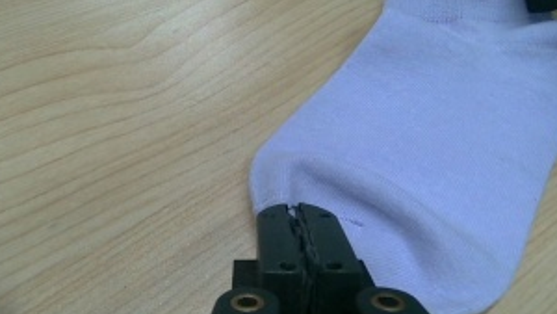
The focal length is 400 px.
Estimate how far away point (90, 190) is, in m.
0.124
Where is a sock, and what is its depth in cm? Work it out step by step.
Position in the image: (418, 147)
Opposite edges: (342, 68), (548, 175)
Span in pixels = sqrt((548 - 342)^2 + (175 - 68)^2) = 232 px
Physical span ≈ 7.8 cm
Distance = focal length * physical span / span in pixels = 400 * 7.8 / 232 = 13.4 cm
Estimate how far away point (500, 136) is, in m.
0.133
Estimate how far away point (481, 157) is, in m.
0.126
